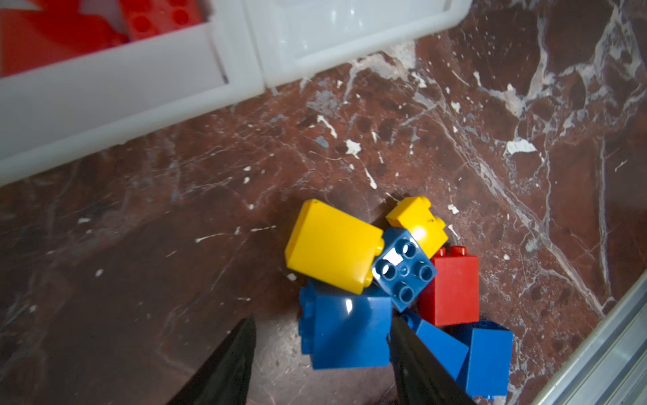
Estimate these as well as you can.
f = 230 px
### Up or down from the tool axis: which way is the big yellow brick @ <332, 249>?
Shift up.

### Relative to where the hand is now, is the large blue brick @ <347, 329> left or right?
I'm going with right.

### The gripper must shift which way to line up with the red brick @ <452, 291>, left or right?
Right, I think.

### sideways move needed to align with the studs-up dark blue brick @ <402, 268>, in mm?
From here, 45 mm to the right.

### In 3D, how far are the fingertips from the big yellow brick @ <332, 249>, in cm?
3.2 cm, roughly.

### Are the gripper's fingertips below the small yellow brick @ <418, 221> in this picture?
Yes.

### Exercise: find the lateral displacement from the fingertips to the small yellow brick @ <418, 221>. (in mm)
Something like 57 mm to the right.

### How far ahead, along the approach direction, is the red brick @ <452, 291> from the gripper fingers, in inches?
Approximately 1.5 in.

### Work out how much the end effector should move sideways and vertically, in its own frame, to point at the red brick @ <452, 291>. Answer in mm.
It's 80 mm to the right and 21 mm down in the gripper's frame.

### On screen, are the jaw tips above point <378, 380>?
Yes.

